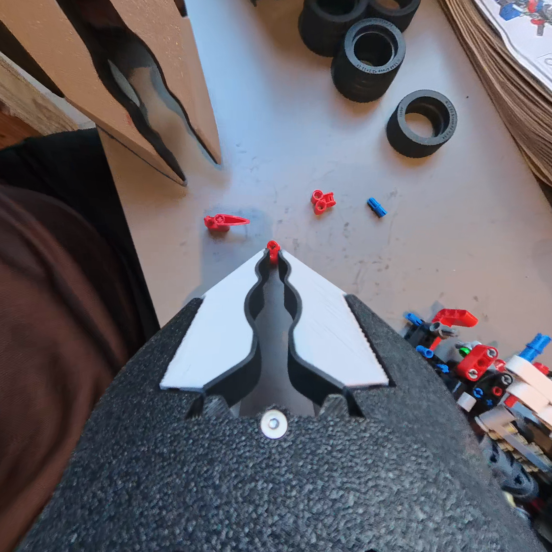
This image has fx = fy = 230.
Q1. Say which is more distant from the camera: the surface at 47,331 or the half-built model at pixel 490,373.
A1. the surface at 47,331

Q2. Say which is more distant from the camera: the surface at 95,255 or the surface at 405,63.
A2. the surface at 95,255

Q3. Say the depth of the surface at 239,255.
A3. 6in

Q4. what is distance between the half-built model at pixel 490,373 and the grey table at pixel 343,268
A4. 4in

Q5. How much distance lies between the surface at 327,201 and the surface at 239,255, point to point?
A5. 3in

